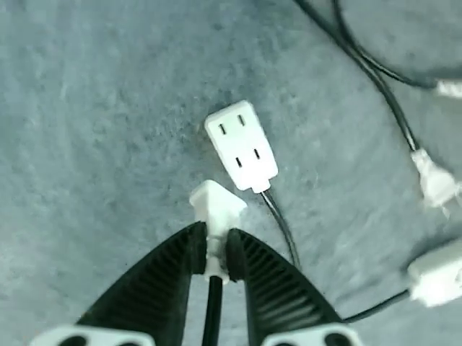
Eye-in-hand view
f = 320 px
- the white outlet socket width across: 3 cm.
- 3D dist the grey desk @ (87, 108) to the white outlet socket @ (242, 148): 10 cm.
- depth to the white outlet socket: 19 cm.
